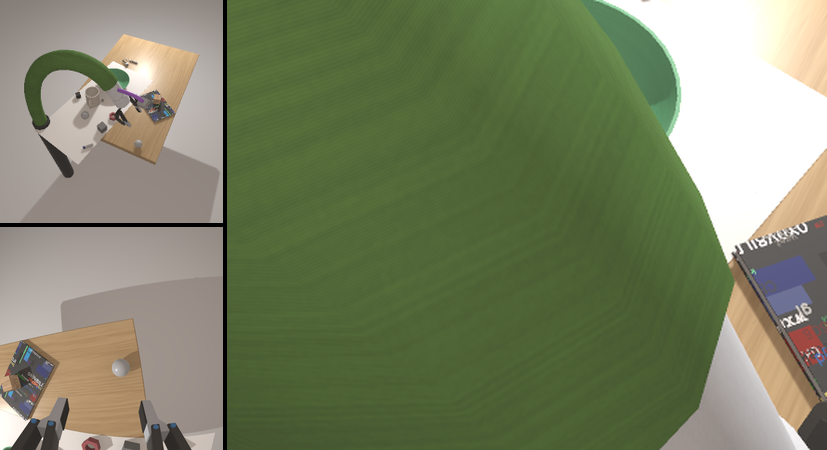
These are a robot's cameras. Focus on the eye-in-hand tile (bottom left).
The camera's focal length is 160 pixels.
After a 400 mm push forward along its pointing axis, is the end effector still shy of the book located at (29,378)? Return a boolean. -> False
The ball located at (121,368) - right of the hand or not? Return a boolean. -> True
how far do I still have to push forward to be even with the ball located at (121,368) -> It's 15.7 cm.
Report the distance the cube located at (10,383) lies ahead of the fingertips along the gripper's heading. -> 16.1 cm forward.
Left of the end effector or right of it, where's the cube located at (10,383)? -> I'm going with left.
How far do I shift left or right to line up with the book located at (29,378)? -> Should be 20.3 cm left.
